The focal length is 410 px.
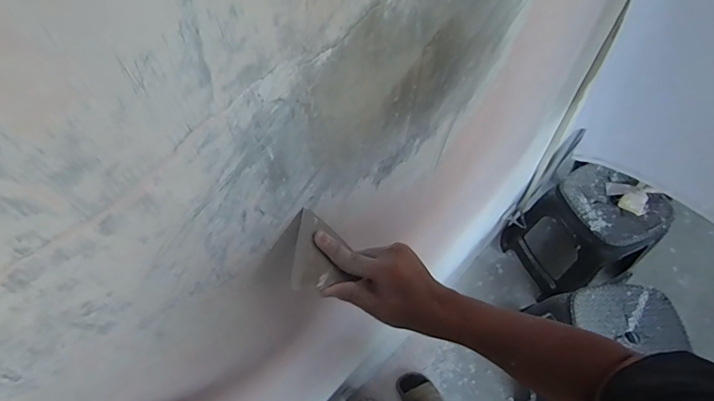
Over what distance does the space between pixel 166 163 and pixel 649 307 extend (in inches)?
51.36

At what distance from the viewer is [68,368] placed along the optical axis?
10.15 inches

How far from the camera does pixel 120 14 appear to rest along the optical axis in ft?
0.52

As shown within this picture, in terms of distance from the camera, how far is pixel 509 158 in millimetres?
1025

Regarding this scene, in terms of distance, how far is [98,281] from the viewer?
0.23 m

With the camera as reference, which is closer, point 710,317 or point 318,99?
point 318,99

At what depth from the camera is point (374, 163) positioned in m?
0.41

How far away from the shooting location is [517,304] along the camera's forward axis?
1557 millimetres

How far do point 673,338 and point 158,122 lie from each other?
132.5 centimetres

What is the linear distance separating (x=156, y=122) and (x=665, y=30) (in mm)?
788

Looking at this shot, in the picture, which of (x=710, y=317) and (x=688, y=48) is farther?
(x=710, y=317)

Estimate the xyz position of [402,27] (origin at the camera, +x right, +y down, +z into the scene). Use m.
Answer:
(0.034, -0.129, 0.303)

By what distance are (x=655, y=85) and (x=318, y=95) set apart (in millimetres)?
730

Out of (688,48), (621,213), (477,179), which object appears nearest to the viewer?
(688,48)

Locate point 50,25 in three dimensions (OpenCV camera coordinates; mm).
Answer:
(-108, -62, 144)

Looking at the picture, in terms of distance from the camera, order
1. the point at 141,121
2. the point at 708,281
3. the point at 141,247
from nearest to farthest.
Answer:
the point at 141,121, the point at 141,247, the point at 708,281

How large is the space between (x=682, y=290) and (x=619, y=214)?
72.0 cm

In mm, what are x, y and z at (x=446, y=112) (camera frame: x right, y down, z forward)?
(104, -102, 474)

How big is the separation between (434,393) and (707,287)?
1212 millimetres

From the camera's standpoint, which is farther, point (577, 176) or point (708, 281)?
point (708, 281)

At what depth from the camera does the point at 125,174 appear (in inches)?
7.98

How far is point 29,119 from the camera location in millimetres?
156

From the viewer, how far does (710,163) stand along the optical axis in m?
0.74
